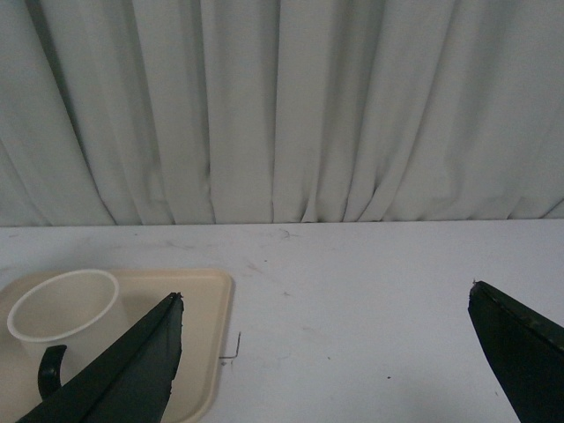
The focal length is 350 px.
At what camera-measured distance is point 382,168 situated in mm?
564

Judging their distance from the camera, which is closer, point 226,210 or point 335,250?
point 335,250

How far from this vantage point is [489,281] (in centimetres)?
50.9

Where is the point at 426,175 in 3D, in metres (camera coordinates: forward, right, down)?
(0.579, 0.239, -0.066)

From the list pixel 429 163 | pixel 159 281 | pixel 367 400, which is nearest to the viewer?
pixel 367 400

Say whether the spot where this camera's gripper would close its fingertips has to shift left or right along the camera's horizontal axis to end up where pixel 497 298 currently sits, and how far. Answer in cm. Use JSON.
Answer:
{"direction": "right", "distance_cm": 4.6}

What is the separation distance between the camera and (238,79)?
0.48m

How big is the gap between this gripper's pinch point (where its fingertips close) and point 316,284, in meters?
0.42

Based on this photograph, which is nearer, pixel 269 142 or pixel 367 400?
pixel 367 400

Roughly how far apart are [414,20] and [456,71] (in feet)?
0.34

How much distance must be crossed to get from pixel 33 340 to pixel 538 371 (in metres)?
0.36

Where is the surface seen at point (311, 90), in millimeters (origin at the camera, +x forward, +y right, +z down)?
(476, 39, -171)

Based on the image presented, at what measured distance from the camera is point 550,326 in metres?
0.08

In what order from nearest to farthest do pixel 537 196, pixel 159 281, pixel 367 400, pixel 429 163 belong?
1. pixel 367 400
2. pixel 159 281
3. pixel 429 163
4. pixel 537 196

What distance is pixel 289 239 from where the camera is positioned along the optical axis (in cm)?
60.4

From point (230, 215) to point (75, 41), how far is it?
0.34 m

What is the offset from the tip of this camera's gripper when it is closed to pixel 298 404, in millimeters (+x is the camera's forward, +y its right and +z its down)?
(252, 8, 169)

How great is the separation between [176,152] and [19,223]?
0.35 metres

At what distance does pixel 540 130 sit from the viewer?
0.53 m

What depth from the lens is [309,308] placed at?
1.533ft

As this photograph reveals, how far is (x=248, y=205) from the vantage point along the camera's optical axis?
61.6 cm

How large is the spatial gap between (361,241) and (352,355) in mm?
236

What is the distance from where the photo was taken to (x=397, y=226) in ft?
2.09

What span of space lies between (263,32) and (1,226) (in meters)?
0.59

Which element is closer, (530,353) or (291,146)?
(530,353)

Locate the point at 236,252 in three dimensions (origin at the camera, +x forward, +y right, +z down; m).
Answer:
(0.573, -0.075, 0.060)

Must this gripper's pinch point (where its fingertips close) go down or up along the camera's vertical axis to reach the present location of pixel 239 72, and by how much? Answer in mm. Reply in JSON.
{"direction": "up", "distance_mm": 215}
